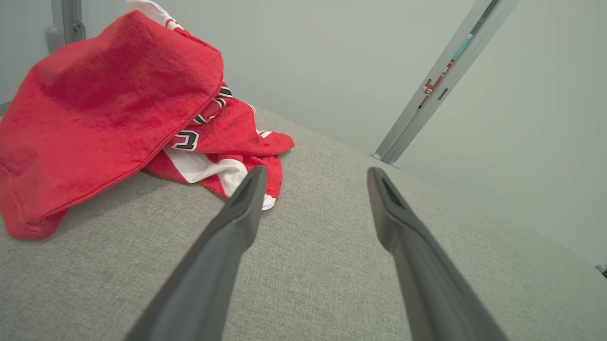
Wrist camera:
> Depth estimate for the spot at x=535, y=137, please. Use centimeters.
It's about 66.1 cm away.
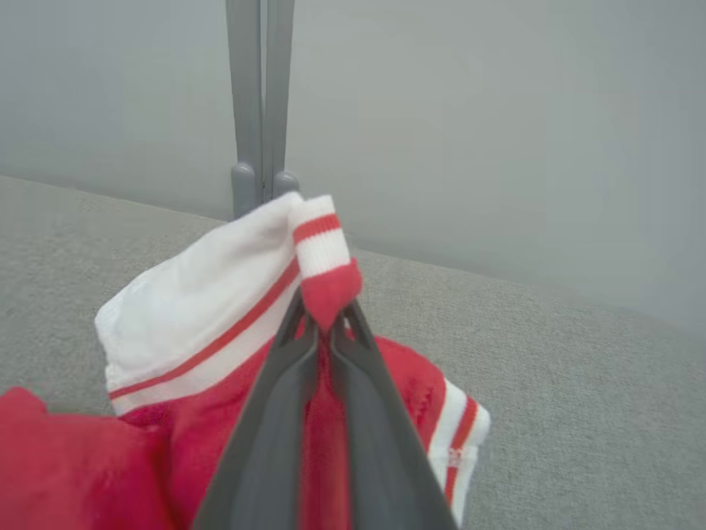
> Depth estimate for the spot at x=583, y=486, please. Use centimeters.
It's about 21.7 cm away.
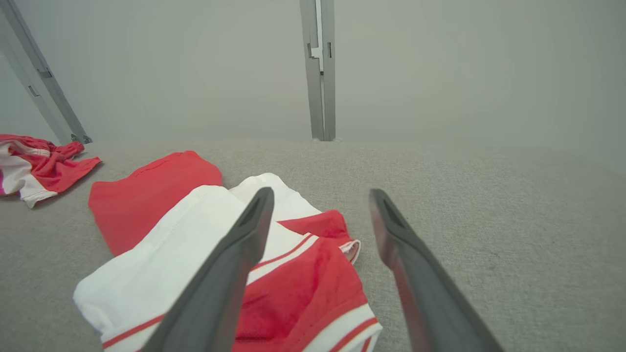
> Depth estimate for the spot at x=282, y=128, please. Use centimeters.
It's about 75.3 cm away.
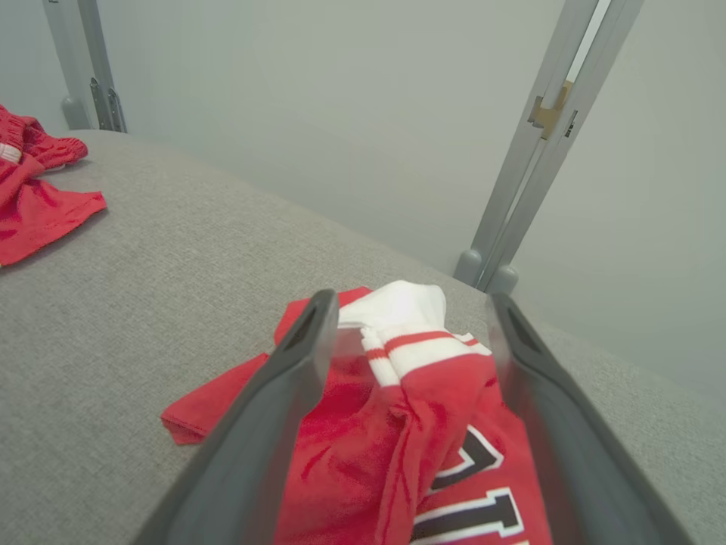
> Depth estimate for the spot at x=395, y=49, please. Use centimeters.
It's about 54.1 cm away.
